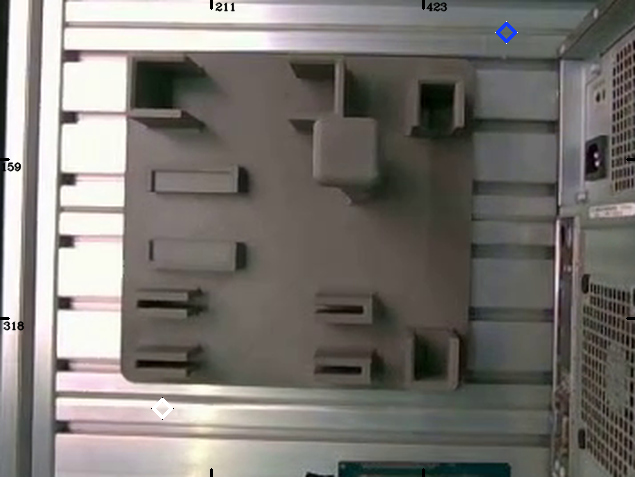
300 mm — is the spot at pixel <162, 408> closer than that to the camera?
no
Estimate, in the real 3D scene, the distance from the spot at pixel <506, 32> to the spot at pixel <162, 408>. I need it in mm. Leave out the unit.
324
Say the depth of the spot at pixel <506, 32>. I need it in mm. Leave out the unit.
435
